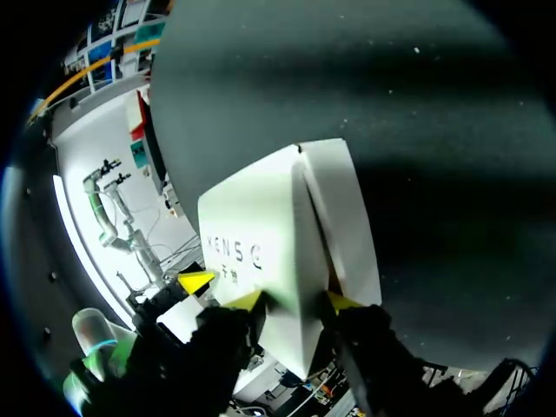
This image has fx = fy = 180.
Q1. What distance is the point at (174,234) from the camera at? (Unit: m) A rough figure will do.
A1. The point at (174,234) sits about 2.58 meters away.

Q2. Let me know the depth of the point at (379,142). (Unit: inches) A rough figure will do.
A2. It's 3 inches away.

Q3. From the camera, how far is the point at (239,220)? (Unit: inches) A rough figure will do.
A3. Around 5 inches.

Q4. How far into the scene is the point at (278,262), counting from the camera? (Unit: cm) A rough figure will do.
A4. Approximately 10 centimeters.

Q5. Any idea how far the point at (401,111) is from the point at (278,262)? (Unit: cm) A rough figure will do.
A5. About 11 centimeters, straight-line.

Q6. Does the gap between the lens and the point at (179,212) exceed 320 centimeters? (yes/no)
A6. no

